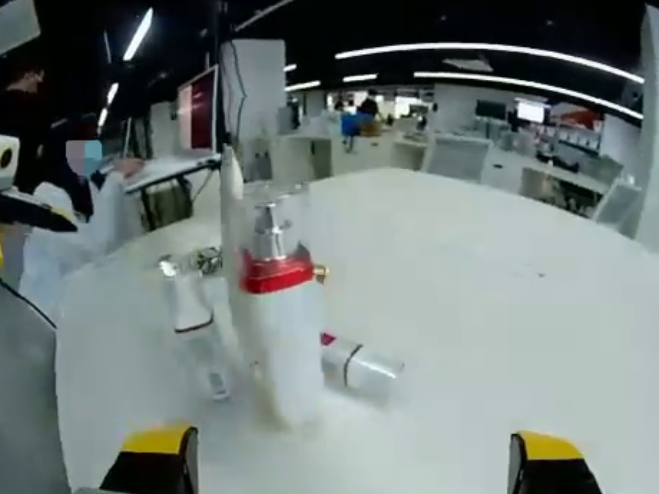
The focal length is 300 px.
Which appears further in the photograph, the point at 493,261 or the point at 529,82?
the point at 529,82

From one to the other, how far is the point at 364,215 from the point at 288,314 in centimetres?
49.8

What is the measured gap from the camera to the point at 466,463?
0.152 m

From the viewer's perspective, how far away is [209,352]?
189mm

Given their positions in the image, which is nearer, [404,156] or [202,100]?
[202,100]

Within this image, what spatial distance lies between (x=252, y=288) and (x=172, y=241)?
0.509 metres

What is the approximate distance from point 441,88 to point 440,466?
19.828 ft

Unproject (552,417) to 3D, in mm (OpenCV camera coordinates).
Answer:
(186, 133, 170)

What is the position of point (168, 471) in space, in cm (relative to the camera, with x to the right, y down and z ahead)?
(-4.9, 6.2, 6.0)

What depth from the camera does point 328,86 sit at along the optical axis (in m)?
5.226

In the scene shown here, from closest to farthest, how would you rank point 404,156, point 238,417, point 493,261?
point 238,417
point 493,261
point 404,156

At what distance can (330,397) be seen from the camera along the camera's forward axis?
0.218 metres

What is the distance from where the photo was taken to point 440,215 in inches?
24.83

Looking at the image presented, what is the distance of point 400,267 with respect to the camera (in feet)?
1.358

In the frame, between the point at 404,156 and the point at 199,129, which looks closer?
the point at 199,129

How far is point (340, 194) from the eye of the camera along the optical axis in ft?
2.642

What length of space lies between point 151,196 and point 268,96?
3502 mm

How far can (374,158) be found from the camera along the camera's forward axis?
2839 millimetres

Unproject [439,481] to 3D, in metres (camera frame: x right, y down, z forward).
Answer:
(0.071, 0.149, 0.143)

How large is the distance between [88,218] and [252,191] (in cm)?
81.0

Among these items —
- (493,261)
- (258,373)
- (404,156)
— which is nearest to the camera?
(258,373)

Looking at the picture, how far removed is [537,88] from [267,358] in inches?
240.54

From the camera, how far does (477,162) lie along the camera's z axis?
1.728m
